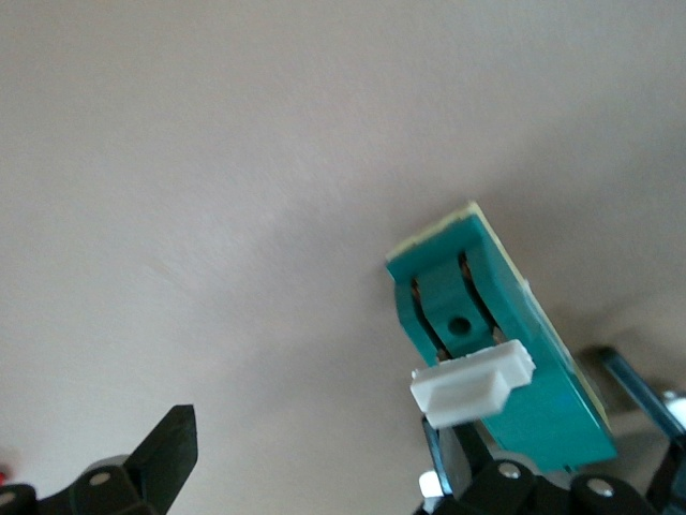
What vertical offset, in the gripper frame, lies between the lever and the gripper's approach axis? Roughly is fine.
19 mm up
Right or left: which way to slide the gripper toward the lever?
right
